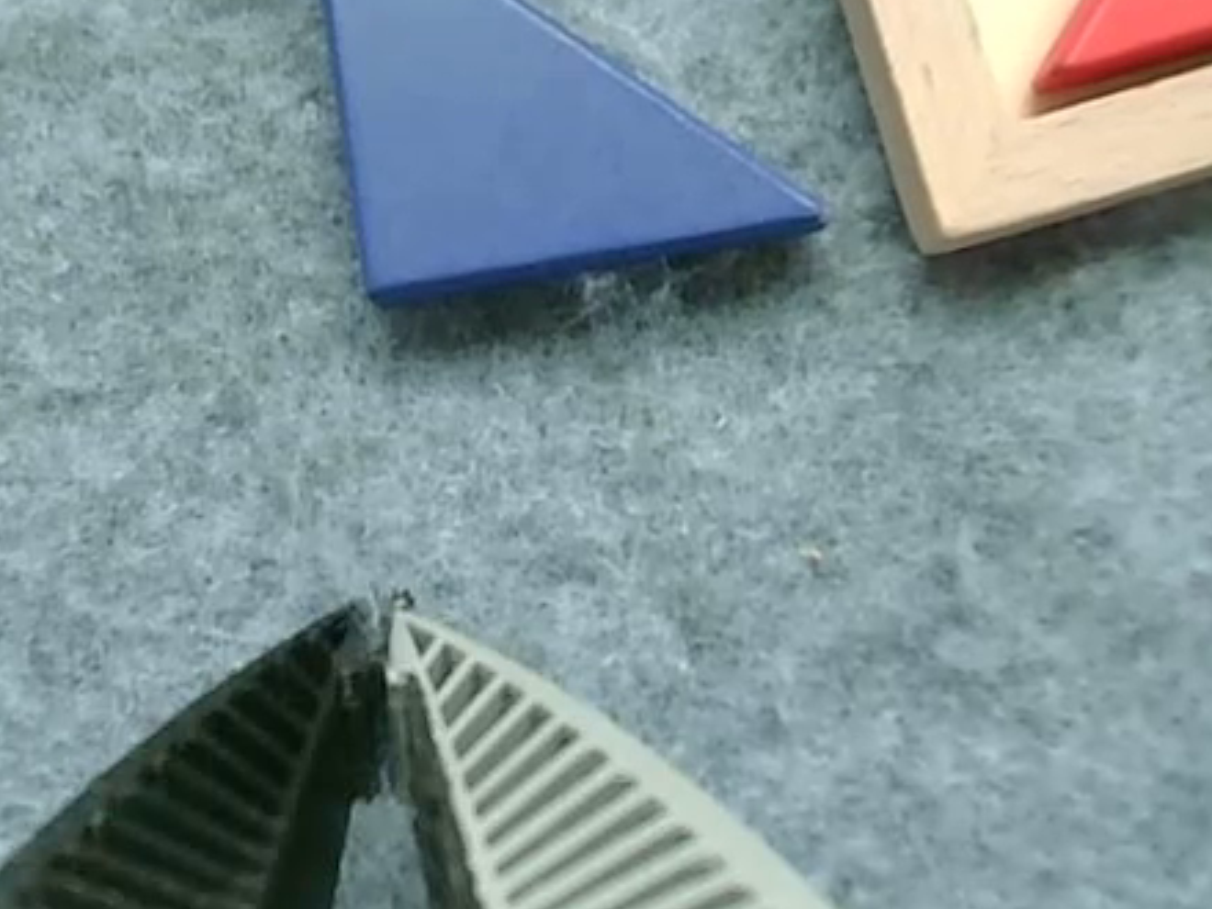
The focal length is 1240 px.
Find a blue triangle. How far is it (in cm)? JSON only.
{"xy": [513, 161], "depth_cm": 12.6}
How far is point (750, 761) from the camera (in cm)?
13.0
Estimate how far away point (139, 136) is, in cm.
14.0
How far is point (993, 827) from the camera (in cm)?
12.8
